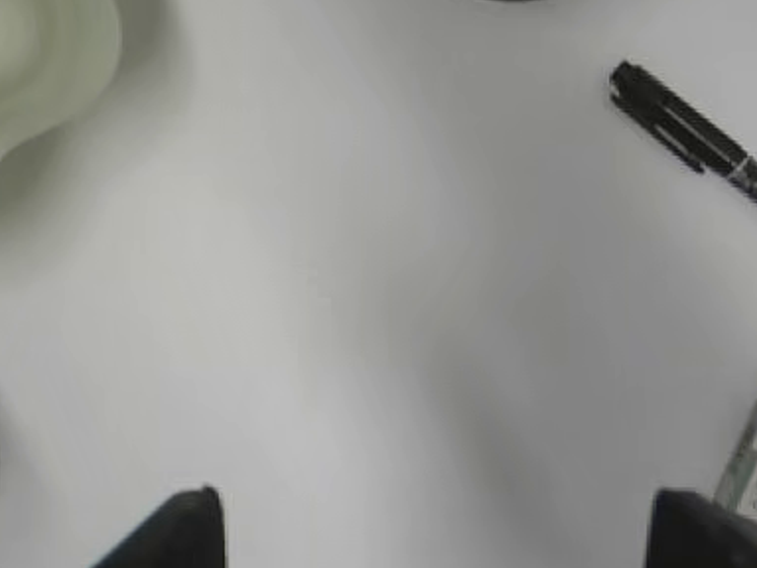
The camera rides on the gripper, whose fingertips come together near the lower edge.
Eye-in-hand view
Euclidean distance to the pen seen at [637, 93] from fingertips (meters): 0.22
